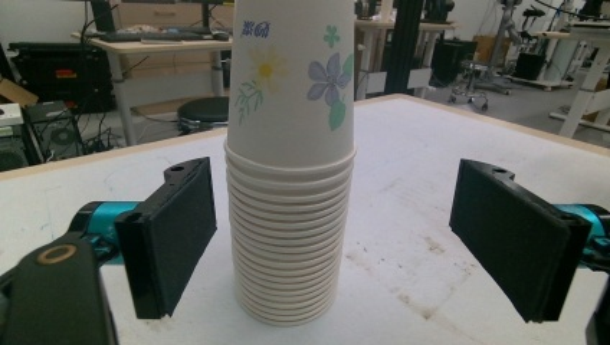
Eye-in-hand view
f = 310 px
From the camera, how far is the surface at <259, 43> in cm? Digits only.
12.8
From the camera, how far is the surface at <579, 199> in cm? Digits only.
35.3
From the camera, how far is the surface at <334, 312> in cm? Digits only.
20.6
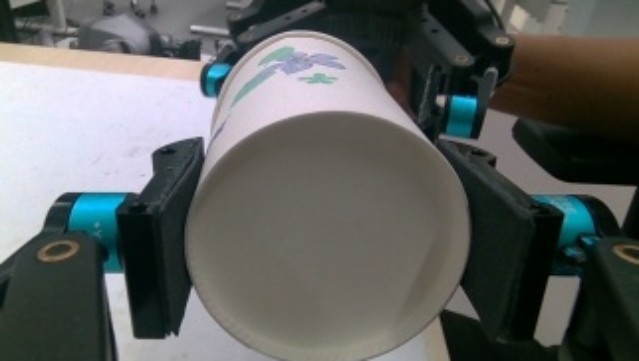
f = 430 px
From the camera, how far is the surface at <372, 278> in cm? Digits only.
8.4
From the camera, how far is the surface at <552, 235> in cm? Digits only.
7.3
From the camera, how far is the surface at <221, 217> in cm? Digits only.
7.7
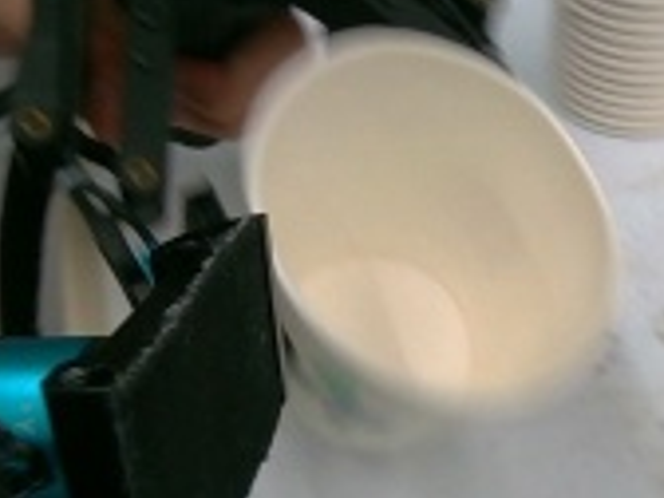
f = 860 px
From the camera, how far is the surface at <642, 49> in cm? Digits only.
30.5
From the camera, how far is the surface at <480, 13> in cm? Digits only.
21.9
From the camera, how far is the surface at <148, 1> in cm? Digits only.
19.9
